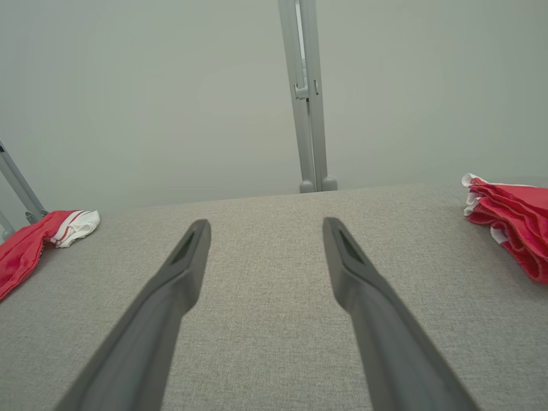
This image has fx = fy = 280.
The depth gap between pixel (76, 317) and the farther pixel (297, 33) is 12.6 in.
For pixel (145, 186) versus pixel (291, 335), the deeper object is pixel (145, 186).
Measured point to point, pixel (76, 317) and pixel (145, 186) are 25.0 in apart.
Of pixel (65, 280) and pixel (536, 370), the lower depth value goes to pixel (536, 370).
Looking through the camera, pixel (189, 61) is about 26.9 in away.
